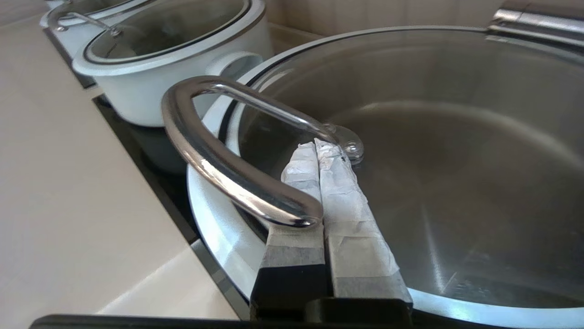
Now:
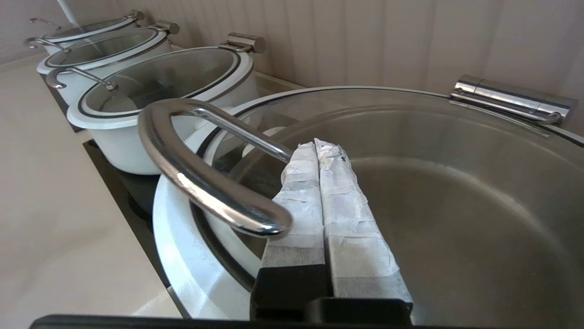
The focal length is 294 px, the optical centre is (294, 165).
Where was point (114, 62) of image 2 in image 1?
[118, 13]
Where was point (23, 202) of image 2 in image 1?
[37, 155]
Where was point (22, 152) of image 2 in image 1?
[33, 109]
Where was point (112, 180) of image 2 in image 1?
[123, 133]
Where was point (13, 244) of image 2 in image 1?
[31, 195]
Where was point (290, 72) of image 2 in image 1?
[304, 19]
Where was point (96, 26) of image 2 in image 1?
out of view
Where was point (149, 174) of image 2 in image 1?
[159, 126]
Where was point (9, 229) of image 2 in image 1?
[27, 181]
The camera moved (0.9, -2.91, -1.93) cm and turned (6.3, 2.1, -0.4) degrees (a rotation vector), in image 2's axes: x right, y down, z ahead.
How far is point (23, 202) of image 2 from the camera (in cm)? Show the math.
In image 1: (37, 155)
Lens distortion: small
Corrected for the turn = (37, 155) rotated by (-6.3, -2.1, 0.4) degrees = (17, 186)
Shift in y = 186 − 202 = -16 px
Pixels from centre = 186 − 165 = 21 px
Depth = (focal length × move down − pixels from centre × move ahead) / shift = (294 × (-2.91) − 21 × (-1.93)) / (-16) = (-855.54 − (-40.53)) / (-16) = -815.01 / (-16) = 50.9 cm
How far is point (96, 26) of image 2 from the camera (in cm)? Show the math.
In image 1: out of view, so can't triangulate
Estimated depth ≈ 105.8 cm
